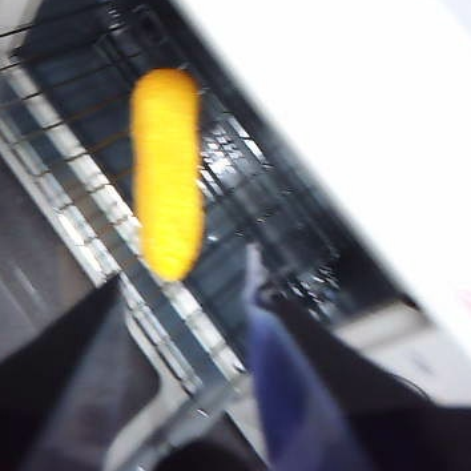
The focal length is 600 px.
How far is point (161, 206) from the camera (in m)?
0.326
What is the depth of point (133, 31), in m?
0.463
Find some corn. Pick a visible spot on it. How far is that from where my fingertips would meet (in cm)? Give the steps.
Where the fingertips would meet: at (190, 288), depth ≈ 13.4 cm
Corn: at (164, 104), depth ≈ 34.2 cm
Ahead = object depth − fingertip depth = 34.2 − 13.4 = 20.8 cm
Right of the fingertips ≈ -1.5 cm
Down from the fingertips ≈ -6.5 cm
Straight-line distance = √(ahead² + right² + down²) = √(20.8² + (-1.5)² + (-6.5)²) = 21.8 cm
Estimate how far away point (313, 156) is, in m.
0.259
